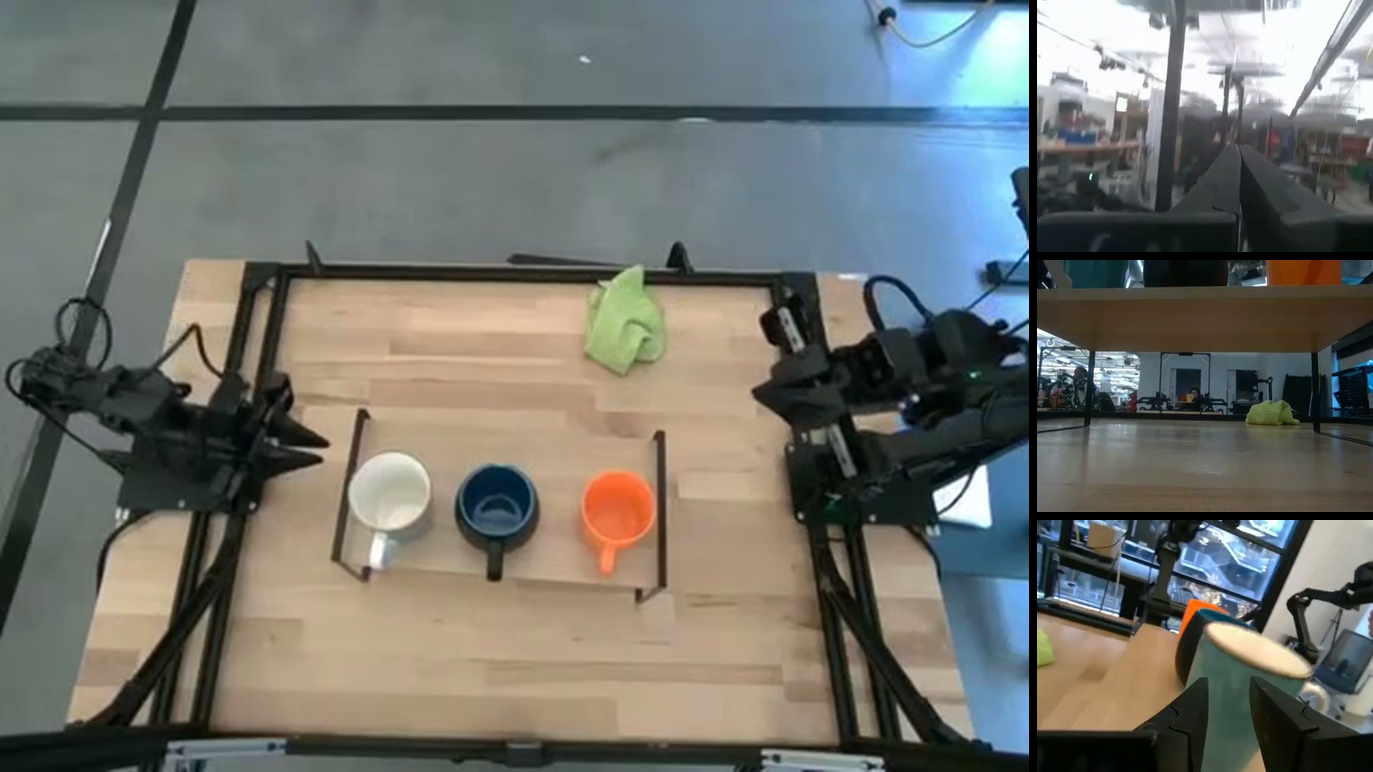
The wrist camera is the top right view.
The range from the camera to the surface at x=1261, y=21 is 3.07m.
The picture puts the surface at x=1218, y=67 at a depth of 4.08m.
The camera is separated from the surface at x=1124, y=145 by 3.75m.
Looking through the camera, the surface at x=1351, y=26 is about 2.31m away.
The surface at x=1136, y=238 appears at a camera distance of 0.04m.
Between the surface at x=1361, y=143 and the surface at x=1273, y=220, the one that comes first in depth is the surface at x=1273, y=220.
The real-world distance between the surface at x=1136, y=238 and the surface at x=1124, y=145 is approximately 3.88m.
